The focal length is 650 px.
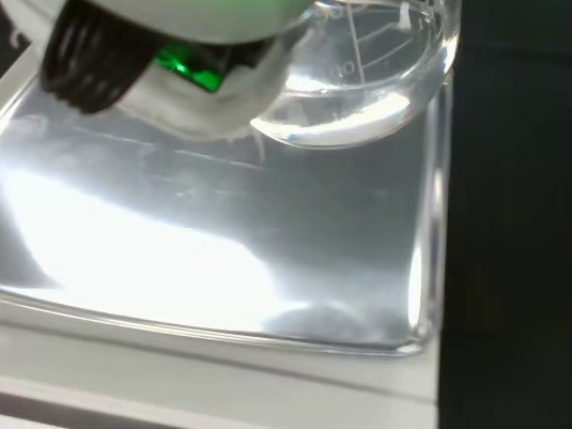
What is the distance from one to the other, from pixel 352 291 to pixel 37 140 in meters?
0.140

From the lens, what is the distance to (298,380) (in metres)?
0.206

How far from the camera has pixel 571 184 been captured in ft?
0.884

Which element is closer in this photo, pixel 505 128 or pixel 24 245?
pixel 24 245

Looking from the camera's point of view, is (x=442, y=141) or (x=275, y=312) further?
(x=442, y=141)

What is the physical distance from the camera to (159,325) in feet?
0.713

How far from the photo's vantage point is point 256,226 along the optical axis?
233mm

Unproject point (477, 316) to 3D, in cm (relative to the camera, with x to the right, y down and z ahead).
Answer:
(6.6, 3.5, 22.6)

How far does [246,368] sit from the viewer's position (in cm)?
20.8

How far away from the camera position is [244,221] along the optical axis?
235 mm

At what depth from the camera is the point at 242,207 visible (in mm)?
238

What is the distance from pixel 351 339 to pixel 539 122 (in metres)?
0.153

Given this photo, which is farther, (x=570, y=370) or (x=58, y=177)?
(x=58, y=177)

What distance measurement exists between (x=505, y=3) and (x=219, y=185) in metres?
0.219

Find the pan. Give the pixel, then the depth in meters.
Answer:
(198, 243), 0.231 meters

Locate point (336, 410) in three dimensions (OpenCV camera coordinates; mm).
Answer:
(15, 60, 199)

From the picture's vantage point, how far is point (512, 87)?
0.314 meters

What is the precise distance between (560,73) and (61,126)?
235mm
